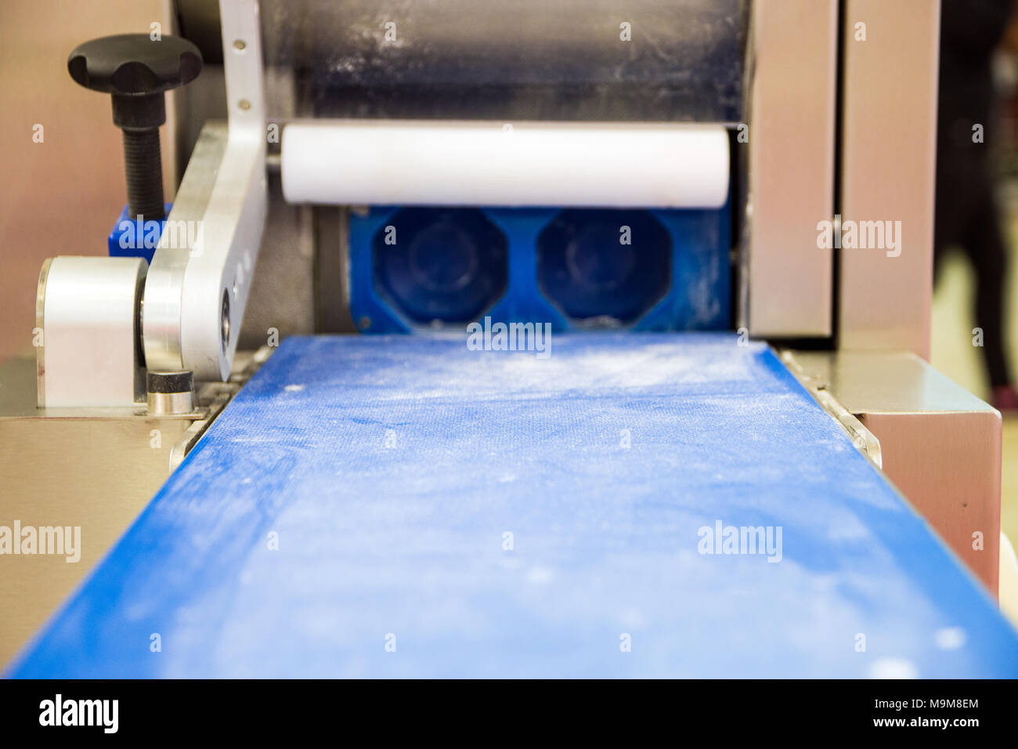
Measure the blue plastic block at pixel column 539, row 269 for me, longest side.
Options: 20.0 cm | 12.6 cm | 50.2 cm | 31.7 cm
20.0 cm
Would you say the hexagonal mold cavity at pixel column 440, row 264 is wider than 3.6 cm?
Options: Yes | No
Yes
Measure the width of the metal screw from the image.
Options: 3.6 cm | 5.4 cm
5.4 cm
